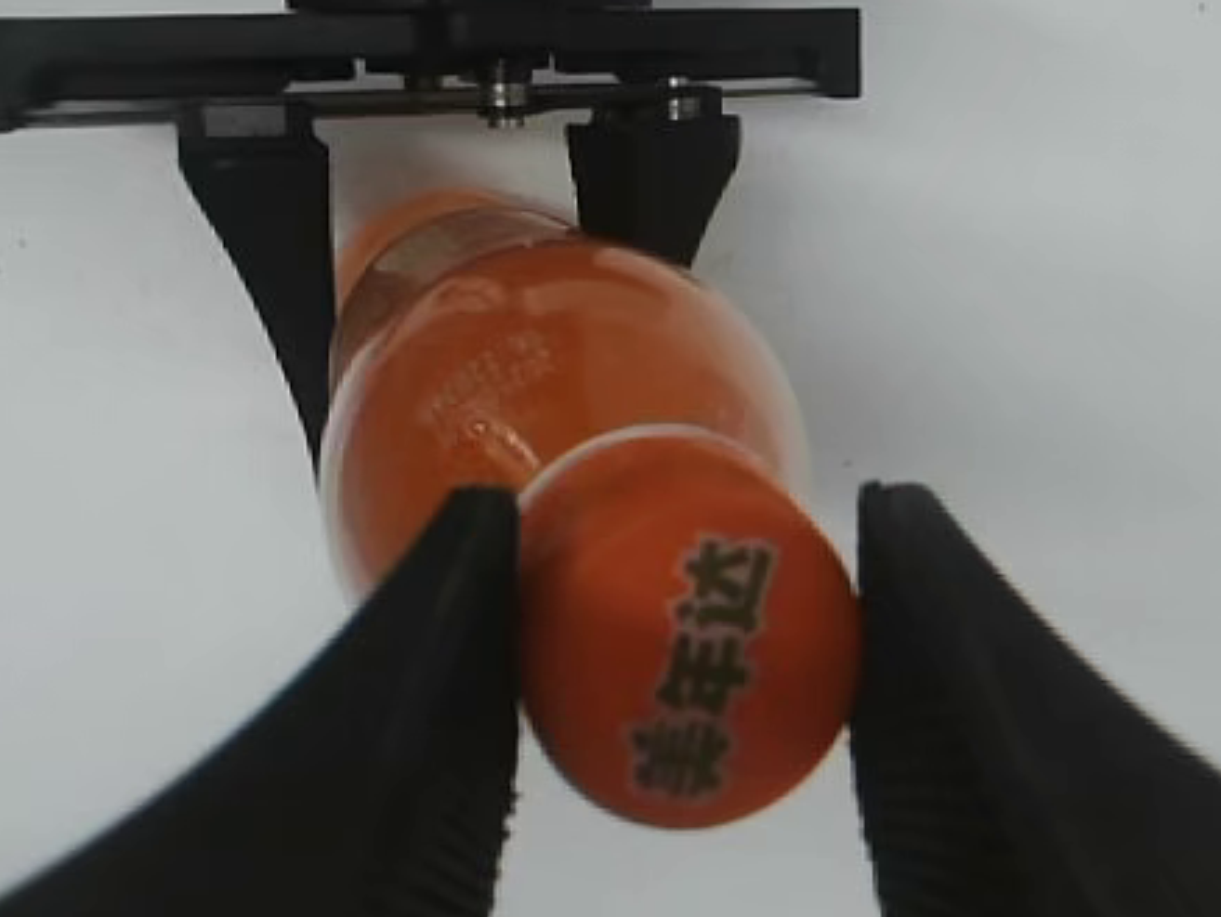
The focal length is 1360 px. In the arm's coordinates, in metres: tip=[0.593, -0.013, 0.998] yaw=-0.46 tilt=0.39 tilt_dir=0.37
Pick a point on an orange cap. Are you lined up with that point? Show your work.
Orange cap: pixel (687, 653)
Spot straight below the gripper: (693, 595)
Gap right in the picture: about -0.003 m
Gap up in the picture: about 0.000 m
Picture right, in the arm's axes = (cos(yaw), sin(yaw)) = (cos(-0.46), sin(-0.46)) = (0.896, -0.444)
Picture up, in the arm's axes = (-sin(yaw), cos(yaw)) = (0.444, 0.896)
Move = gap right * picture right + gap up * picture up = -0.003 * (0.896, -0.444) + 0.000 * (0.444, 0.896) = (-0.003, 0.001) m
New position = tip + move = (0.593, -0.013) + (-0.003, 0.001) = (0.590, -0.012) m
Length of the move = sqrt((-0.003)^2 + 0.001^2) = 0.003 m
Lined up (within 0.02 m)? 0.003 < 0.02, so yes
